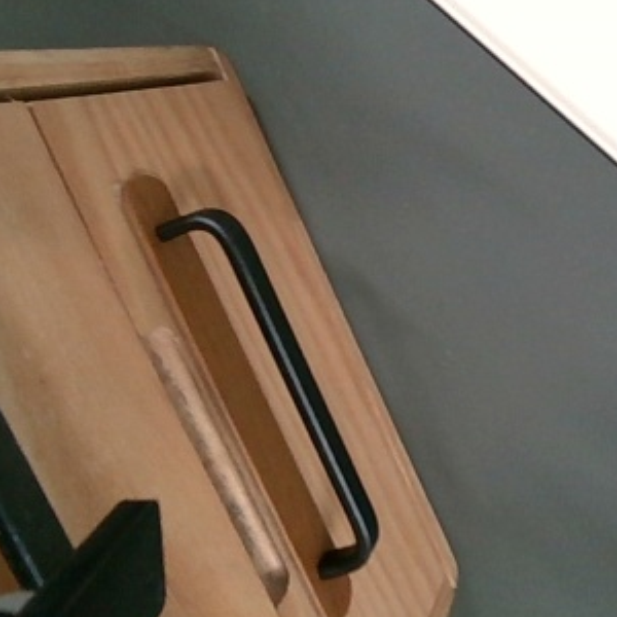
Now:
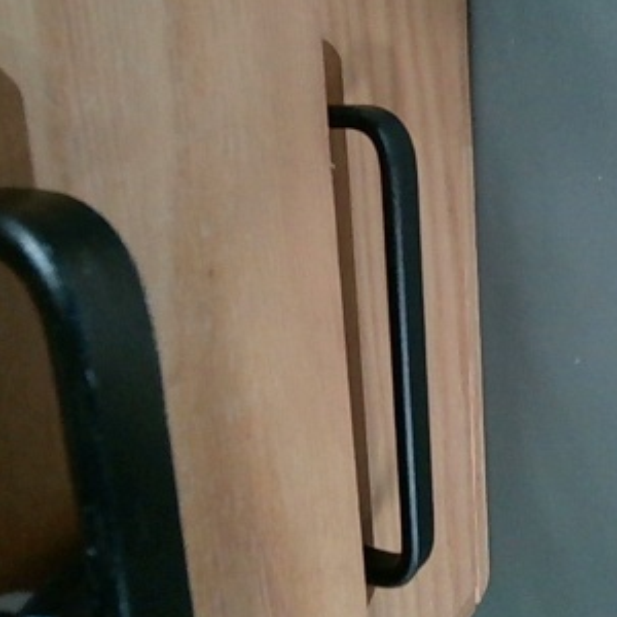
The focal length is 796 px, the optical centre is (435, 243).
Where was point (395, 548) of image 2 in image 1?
[351, 544]
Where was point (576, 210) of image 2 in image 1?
[398, 236]
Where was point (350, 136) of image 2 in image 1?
[194, 237]
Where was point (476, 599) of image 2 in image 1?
[451, 584]
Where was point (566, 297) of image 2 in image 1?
[419, 306]
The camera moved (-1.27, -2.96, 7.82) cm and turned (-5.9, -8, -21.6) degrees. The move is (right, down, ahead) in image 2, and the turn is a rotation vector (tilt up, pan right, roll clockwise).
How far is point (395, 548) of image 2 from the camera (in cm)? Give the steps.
Match in image 1: (351, 544)
Lens distortion: small
With the camera's turn undone = (351, 544) rotated by (5.9, 8, 21.6) degrees = (375, 423)
Parallax in y = 423 - 548 = -125 px
Pixels from centre = 423 - 243 = 180 px
Depth = (focal length * move down - pixels from centre * move ahead) / parallax = (796 * (-2.96) - 180 * 7.82) / (-125) = (-2356.16 - 1407.6) / (-125) = -3763.76 / (-125) = 30.1 cm
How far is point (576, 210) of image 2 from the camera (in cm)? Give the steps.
Match in image 1: (398, 236)
Lens distortion: small
With the camera's turn undone = (398, 236) rotated by (5.9, 8, 21.6) degrees = (528, 163)
Parallax in x = 528 - 576 = -48 px
Pixels from centre = 528 - 435 = 93 px
Depth = (focal length * move right - pixels from centre * move ahead) / parallax = (796 * (-1.27) - 93 * 7.82) / (-48) = (-1010.92 - 727.26) / (-48) = -1738.18 / (-48) = 36.2 cm
